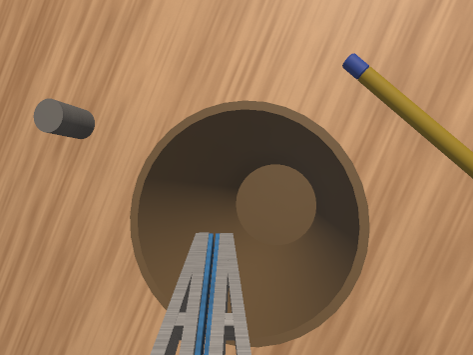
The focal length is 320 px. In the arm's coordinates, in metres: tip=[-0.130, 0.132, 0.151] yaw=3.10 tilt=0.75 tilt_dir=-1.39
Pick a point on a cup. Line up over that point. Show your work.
Cup: pixel (262, 210)
Going straight down, the gripper lands at: (266, 210)
Error right in the picture: about -0.002 m
Error up in the picture: about 0.000 m
Picture right, in the arm's axes = (cos(yaw), sin(yaw)) = (cos(3.10), sin(3.10)) = (-0.999, 0.042)
Picture up, in the arm's axes = (-sin(yaw), cos(yaw)) = (-0.042, -0.999)
Move = error right * picture right + error up * picture up = -0.002 * (-0.999, 0.042) + 0.000 * (-0.042, -0.999) = (0.002, 0.000) m
New position = tip + move = (-0.130, 0.132) + (0.002, 0.000) = (-0.128, 0.132) m
Length of the move = sqrt(0.002^2 + 0.000^2) = 0.002 m
Lined up before moving (within 0.02 m)? 0.002 < 0.02, so yes
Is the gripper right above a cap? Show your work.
Cap: pixel (63, 119)
Going straight down, the gripper lands at: (266, 210)
Error right in the picture: about -0.128 m
Error up in the picture: about 0.058 m
Picture right, in the arm's axes = (cos(yaw), sin(yaw)) = (cos(3.10), sin(3.10)) = (-0.999, 0.042)
Picture up, in the arm's axes = (-sin(yaw), cos(yaw)) = (-0.042, -0.999)
Move = error right * picture right + error up * picture up = -0.128 * (-0.999, 0.042) + 0.058 * (-0.042, -0.999) = (0.125, -0.063) m
New position = tip + move = (-0.130, 0.132) + (0.125, -0.063) = (-0.005, 0.069) m
Length of the move = sqrt(0.125^2 + (-0.063)^2) = 0.140 m
Lined up (within 0.02 m)? 0.140 >= 0.02, so no
